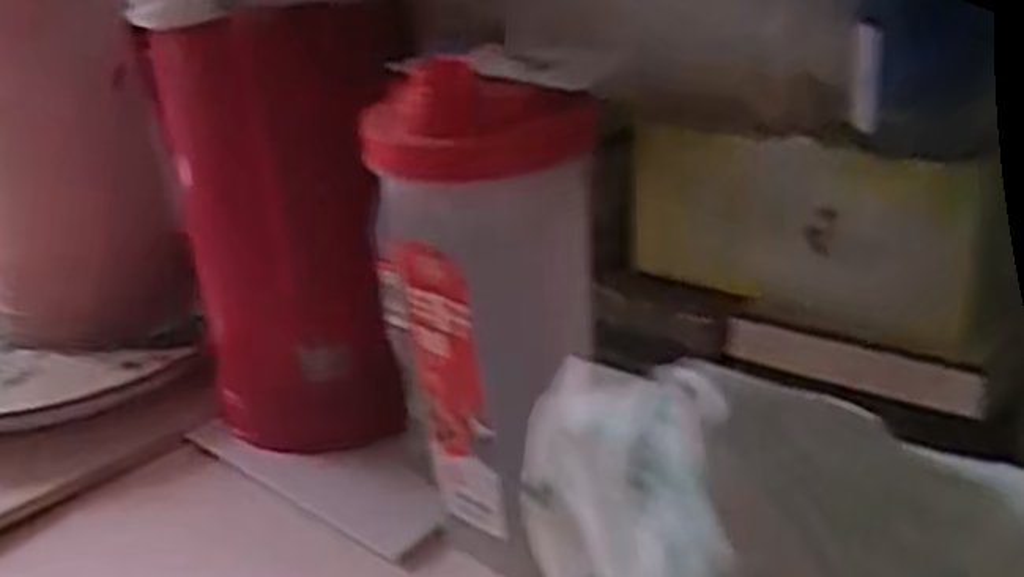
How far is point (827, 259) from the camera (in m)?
0.479
